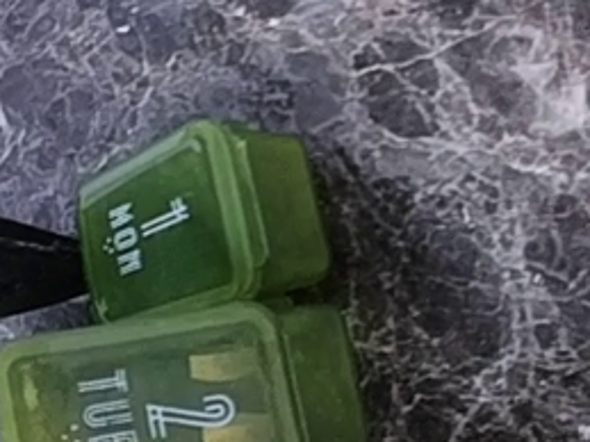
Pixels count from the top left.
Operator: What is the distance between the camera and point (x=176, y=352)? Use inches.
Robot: 4.0
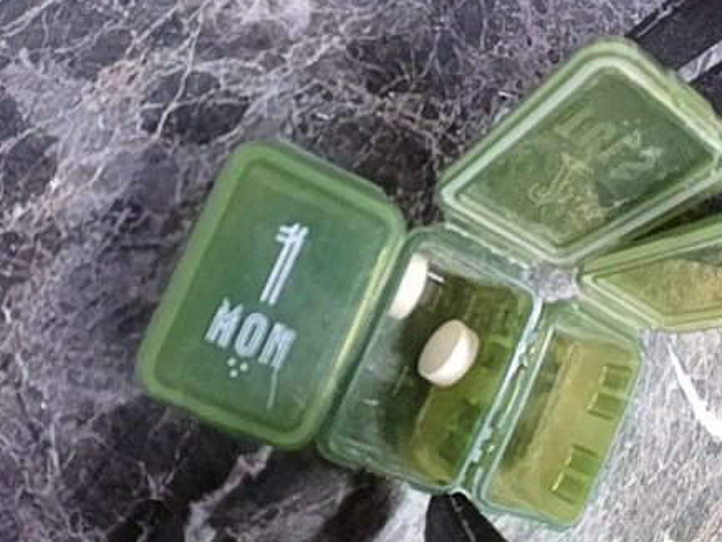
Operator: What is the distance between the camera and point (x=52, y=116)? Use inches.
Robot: 3.6
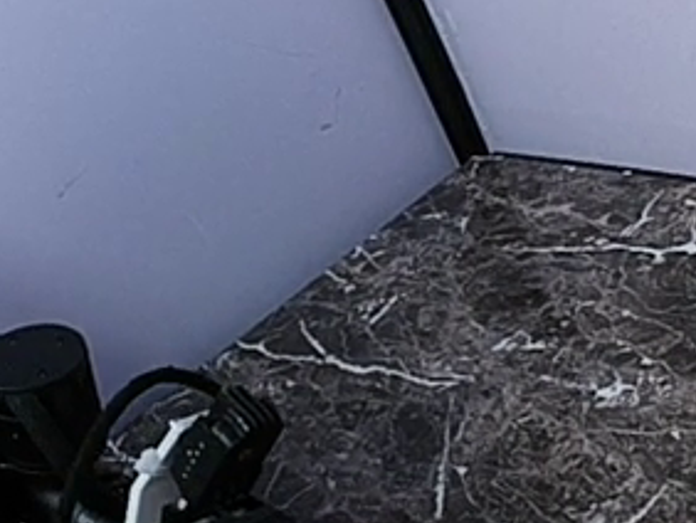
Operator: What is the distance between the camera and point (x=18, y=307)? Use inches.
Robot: 29.9
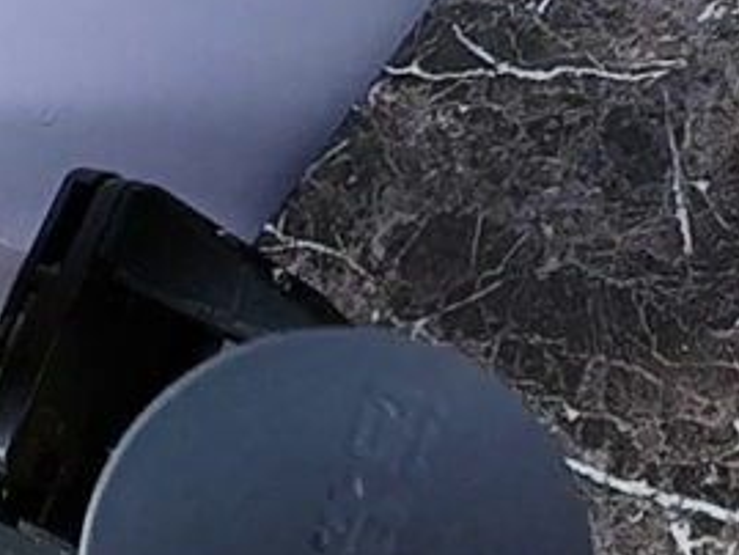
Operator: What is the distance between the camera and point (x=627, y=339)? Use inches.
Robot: 18.4
